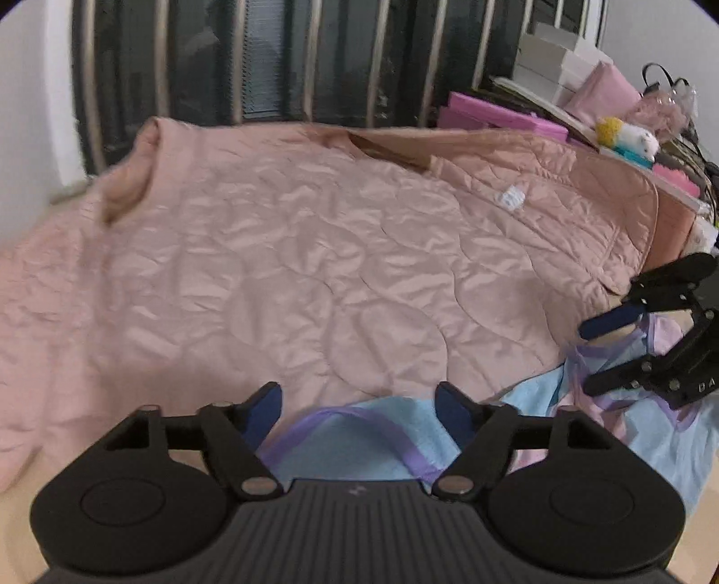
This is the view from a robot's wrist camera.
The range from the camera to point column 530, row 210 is 46.1 cm.
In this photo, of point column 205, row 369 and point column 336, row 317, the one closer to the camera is point column 205, row 369.
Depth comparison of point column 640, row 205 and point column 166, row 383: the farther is point column 640, row 205.
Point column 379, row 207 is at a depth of 39.2 cm.
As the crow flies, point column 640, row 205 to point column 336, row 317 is 46.1 cm.
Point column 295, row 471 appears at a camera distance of 15.3 cm.
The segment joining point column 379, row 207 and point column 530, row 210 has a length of 25.4 cm.
